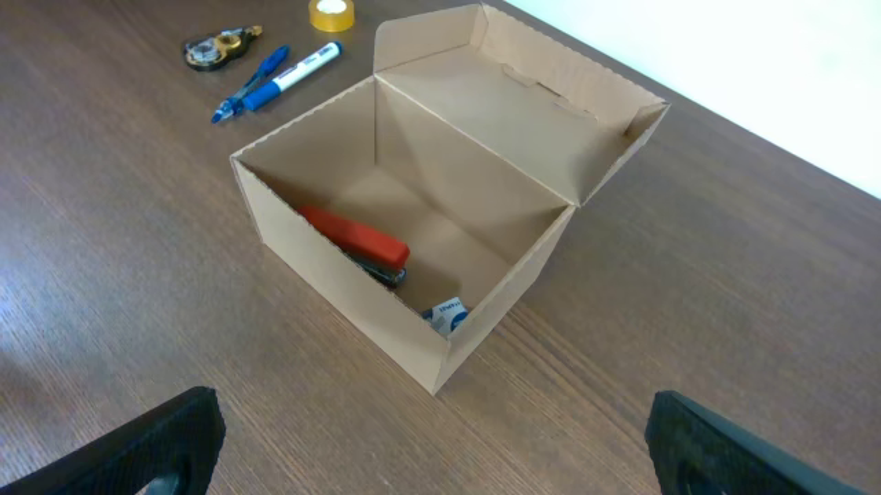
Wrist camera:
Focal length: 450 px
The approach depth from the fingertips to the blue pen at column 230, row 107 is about 0.396m.
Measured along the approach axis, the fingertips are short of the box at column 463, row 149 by 0.272m.
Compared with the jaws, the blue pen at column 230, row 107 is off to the left.
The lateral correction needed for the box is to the right.
